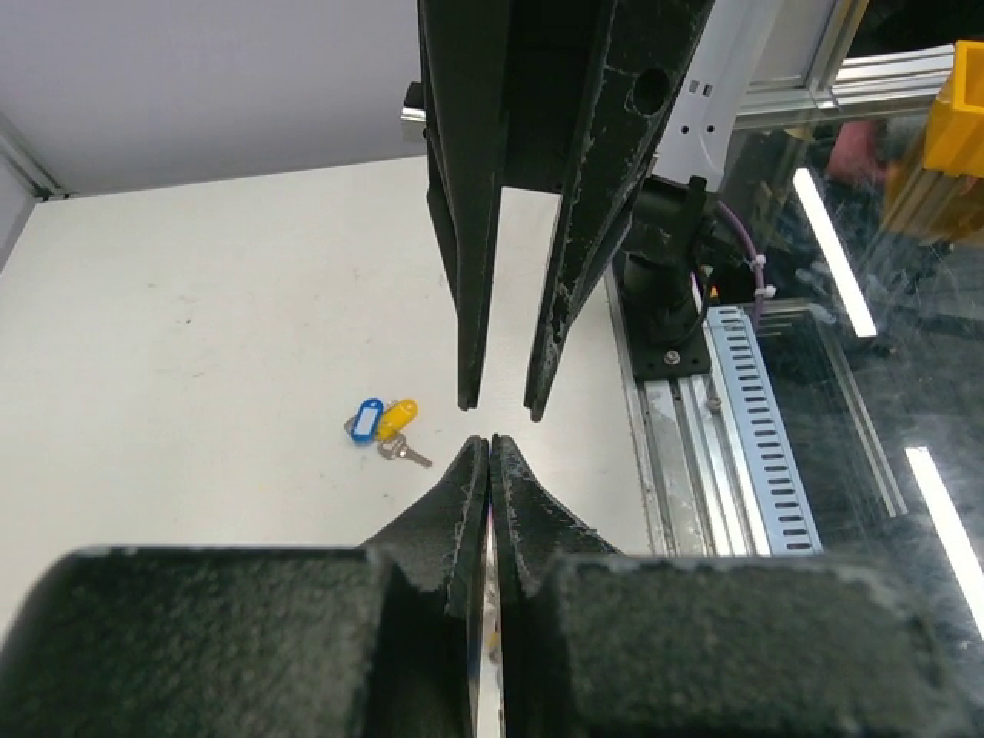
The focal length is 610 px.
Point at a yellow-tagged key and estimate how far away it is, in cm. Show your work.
Location: (397, 415)
Edges: (377, 436), (413, 400)
Size in the image = √((413 − 377)² + (436 − 400)²) = 51 px
Real size ≈ 4.6 cm
Distance = focal length × real size ÷ size in the image = 610 × 4.6 ÷ 51 = 55.0 cm
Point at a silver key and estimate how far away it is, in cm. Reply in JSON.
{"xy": [394, 446], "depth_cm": 53.5}
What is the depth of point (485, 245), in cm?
14.1
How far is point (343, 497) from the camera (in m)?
0.516
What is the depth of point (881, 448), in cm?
48.9
